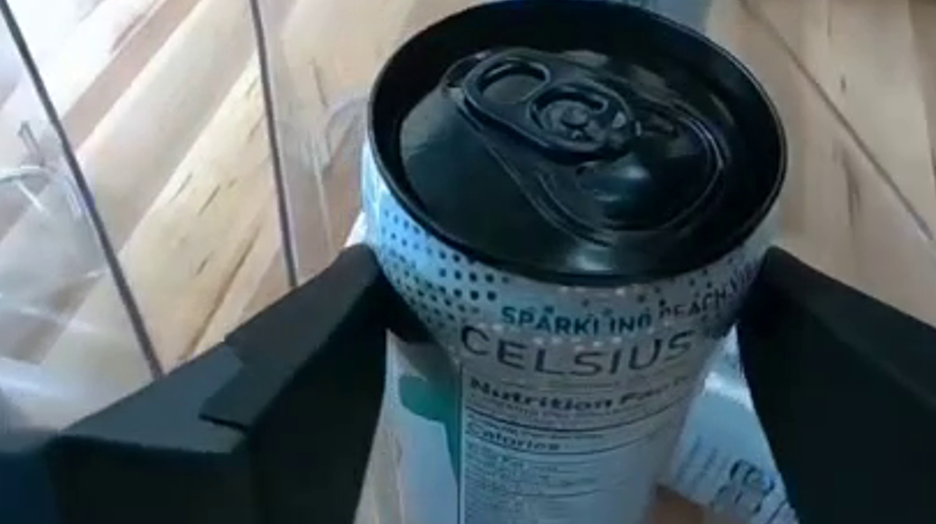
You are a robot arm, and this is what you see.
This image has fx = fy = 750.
The in-plane displacement between the gripper axis and the upright can @ (569,264) amounts to 0.1 inches to the left and 0.6 inches up.
